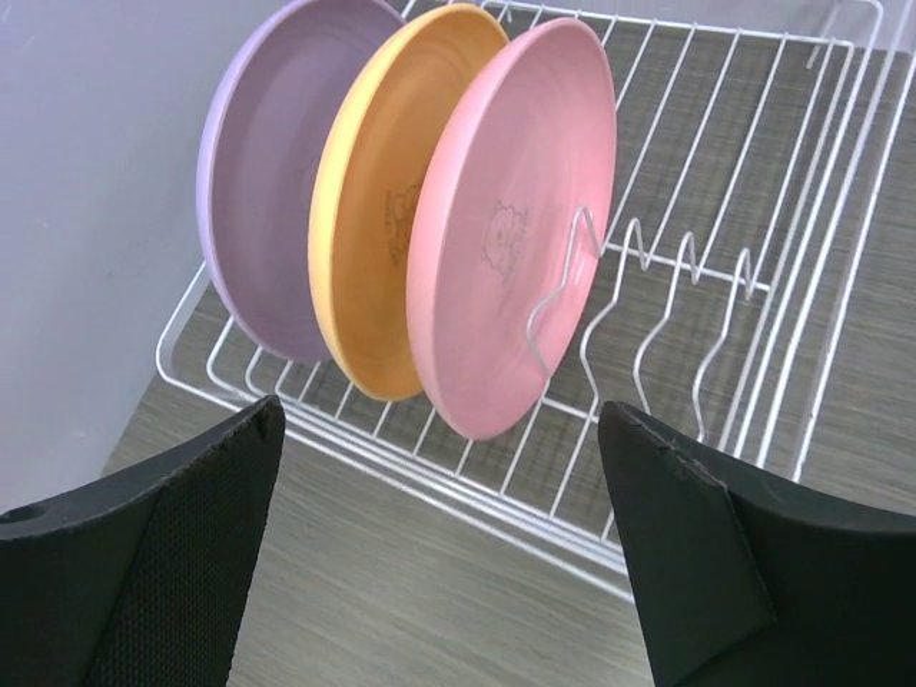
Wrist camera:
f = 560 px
To get the rack @ column 754, row 132 out of the picture by the longest sideways route, do I slide it left or right?
left
For the quickest grab of the rack @ column 754, row 132, should the gripper parked at the left or right edge of the picture be used?
right
